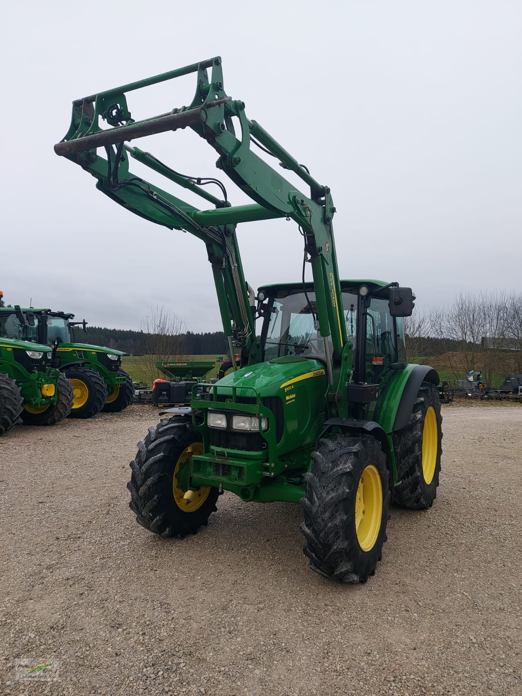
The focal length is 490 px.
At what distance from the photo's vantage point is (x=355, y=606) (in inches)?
130

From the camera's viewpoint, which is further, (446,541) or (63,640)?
(446,541)

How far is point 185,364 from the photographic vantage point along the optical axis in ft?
49.0

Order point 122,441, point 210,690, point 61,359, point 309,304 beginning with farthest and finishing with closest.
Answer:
point 61,359
point 122,441
point 309,304
point 210,690

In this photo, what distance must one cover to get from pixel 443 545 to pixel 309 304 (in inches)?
97.5

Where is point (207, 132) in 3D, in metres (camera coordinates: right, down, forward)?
(-0.34, -1.39, 3.13)

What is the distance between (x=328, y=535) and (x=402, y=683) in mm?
964

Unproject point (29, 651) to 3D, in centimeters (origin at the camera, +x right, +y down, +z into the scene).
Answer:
(-133, 175, 281)

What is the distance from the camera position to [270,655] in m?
2.80

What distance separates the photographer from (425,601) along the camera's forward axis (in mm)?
3371

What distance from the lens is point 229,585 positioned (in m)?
3.58

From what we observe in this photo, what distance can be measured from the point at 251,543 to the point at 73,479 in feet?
10.9

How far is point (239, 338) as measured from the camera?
502cm

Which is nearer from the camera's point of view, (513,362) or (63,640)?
(63,640)

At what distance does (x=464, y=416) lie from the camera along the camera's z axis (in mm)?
13492

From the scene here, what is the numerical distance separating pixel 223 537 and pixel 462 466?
441 centimetres

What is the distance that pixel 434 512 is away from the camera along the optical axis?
17.0 ft

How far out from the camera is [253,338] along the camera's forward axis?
5.14 m

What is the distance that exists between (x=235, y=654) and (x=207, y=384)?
2.02 metres

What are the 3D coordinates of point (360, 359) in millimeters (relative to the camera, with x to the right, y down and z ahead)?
(952, 110, 4676)

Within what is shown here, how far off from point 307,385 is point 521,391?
1687cm

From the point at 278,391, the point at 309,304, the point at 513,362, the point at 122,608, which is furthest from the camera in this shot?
the point at 513,362

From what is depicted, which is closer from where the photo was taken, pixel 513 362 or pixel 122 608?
pixel 122 608
